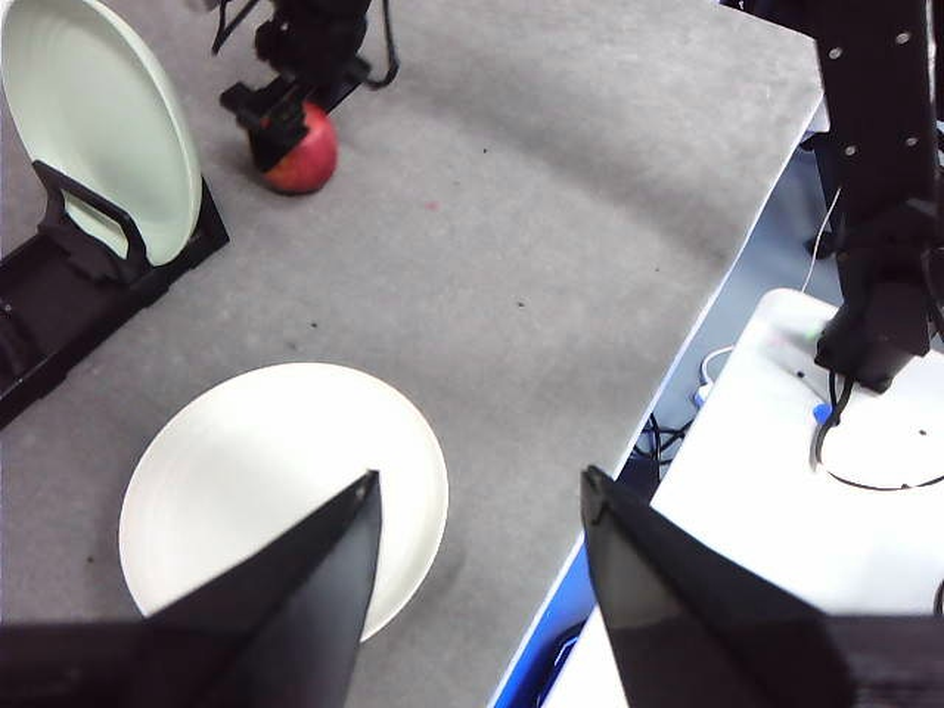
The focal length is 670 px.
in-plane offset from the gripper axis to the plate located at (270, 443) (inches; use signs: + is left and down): (6, 6)
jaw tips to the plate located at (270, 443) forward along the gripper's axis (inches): 12
